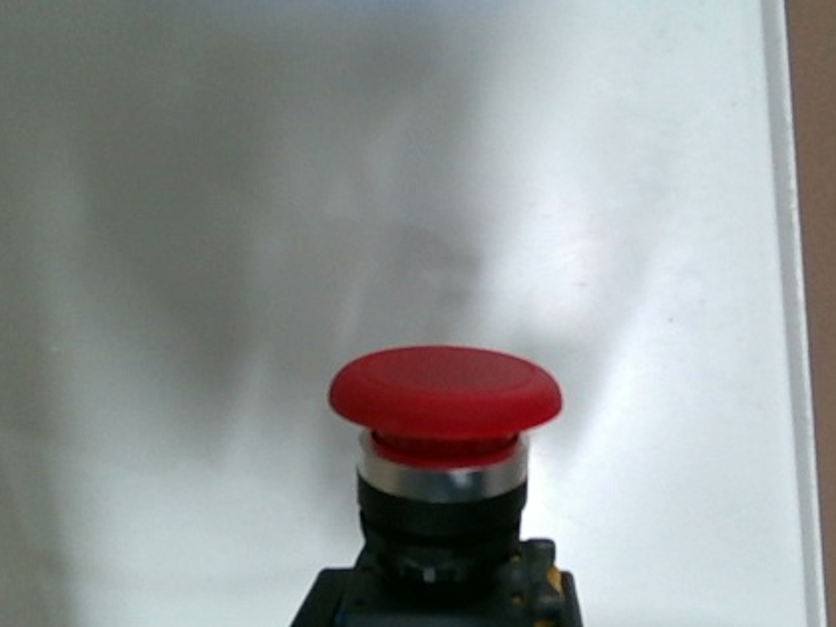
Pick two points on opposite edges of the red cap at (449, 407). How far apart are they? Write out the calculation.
Physical size ≈ 3.8 cm
Edge pixels: (333, 407), (560, 407)
Apparent size = 560 − 333 = 227 px
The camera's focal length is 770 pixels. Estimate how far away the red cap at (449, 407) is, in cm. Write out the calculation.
Distance from the camera = focal length × physical size ÷ apparent size = 770 × 3.8 ÷ 227 = 12.9 cm
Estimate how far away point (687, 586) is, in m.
0.219
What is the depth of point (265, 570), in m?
0.212
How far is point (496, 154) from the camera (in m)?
0.194
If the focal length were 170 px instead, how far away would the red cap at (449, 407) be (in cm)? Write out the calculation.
Distance from the camera = focal length × physical size ÷ apparent size = 170 × 3.8 ÷ 227 = 2.8 cm
